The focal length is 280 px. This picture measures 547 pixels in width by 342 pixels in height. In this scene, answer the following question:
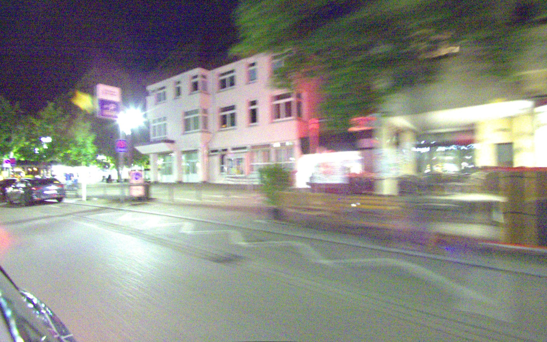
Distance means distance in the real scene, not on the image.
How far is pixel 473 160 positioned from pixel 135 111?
3961 cm

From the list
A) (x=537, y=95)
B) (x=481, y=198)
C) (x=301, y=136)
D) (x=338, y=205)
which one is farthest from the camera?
(x=301, y=136)

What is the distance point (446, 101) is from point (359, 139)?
10.5 metres

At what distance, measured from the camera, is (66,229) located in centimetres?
824

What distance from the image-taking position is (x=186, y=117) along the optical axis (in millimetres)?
30029

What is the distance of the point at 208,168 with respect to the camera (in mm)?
28803

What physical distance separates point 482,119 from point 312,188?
24.3 ft

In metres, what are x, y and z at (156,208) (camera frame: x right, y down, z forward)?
(-4.91, 1.64, 12.43)

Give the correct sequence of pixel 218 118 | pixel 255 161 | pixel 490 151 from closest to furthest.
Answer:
pixel 490 151 < pixel 255 161 < pixel 218 118

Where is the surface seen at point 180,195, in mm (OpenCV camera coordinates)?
(-6092, 1663, 19503)

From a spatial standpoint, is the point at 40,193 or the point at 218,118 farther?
the point at 218,118

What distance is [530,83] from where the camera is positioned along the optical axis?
803 centimetres

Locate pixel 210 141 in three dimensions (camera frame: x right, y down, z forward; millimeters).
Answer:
(-5889, -2754, 28632)

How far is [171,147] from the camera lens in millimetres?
29864

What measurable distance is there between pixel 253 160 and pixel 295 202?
61.3 ft

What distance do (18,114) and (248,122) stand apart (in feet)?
64.4

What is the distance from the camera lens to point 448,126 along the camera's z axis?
13240mm

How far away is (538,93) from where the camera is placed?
7.95 metres

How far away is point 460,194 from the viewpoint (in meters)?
11.1

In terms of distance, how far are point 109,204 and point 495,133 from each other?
18.5 meters

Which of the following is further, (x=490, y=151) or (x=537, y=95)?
(x=490, y=151)

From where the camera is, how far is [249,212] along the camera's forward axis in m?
10.5
